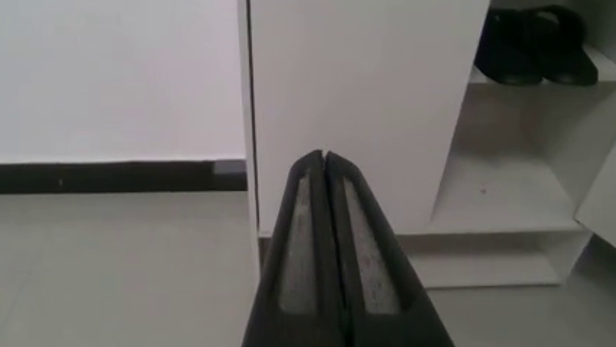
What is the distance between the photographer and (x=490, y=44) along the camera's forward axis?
73.1 centimetres

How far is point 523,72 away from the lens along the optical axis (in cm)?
67.9

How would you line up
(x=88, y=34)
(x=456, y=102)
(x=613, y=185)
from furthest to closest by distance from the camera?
(x=88, y=34) > (x=613, y=185) > (x=456, y=102)

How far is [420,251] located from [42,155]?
2.647 ft

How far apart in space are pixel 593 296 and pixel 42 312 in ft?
3.314

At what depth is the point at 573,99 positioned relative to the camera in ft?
2.786

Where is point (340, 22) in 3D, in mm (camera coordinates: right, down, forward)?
(35, -172, 549)

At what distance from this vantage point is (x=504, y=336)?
82.9 centimetres

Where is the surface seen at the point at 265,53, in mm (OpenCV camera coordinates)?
(-52, -142, 562)

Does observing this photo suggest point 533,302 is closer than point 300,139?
No

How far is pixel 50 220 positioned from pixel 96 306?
26.2cm

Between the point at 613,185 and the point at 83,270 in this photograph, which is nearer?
the point at 613,185

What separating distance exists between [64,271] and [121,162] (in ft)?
0.836

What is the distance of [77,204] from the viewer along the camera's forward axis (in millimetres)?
1015

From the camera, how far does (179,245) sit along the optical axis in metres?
0.944

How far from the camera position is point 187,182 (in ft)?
3.438

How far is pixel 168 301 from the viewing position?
0.847 meters

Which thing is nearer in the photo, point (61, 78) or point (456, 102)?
point (456, 102)

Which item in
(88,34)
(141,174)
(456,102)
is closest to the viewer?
(456,102)

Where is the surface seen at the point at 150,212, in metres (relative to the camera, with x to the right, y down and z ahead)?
(-0.344, 0.084, 1.010)

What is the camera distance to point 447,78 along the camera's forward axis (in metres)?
0.610

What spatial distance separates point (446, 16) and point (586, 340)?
630 millimetres

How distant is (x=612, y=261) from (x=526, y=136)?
0.301 m
